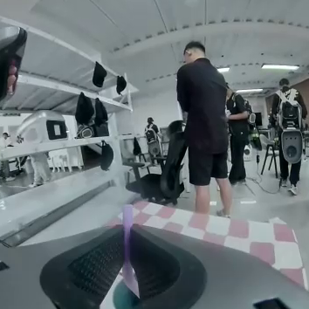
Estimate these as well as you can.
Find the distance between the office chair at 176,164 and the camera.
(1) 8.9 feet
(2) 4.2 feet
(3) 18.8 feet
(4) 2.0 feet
2

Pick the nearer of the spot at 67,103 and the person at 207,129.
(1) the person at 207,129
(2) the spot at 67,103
1

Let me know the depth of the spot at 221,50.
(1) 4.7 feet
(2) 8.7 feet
2

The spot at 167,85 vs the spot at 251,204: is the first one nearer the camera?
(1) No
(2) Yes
1

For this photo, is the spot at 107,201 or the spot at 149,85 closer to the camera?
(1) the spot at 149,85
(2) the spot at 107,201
2

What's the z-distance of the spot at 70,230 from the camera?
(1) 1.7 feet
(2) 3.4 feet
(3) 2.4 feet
2

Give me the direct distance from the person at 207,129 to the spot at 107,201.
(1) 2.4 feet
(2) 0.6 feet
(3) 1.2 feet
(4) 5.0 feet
4

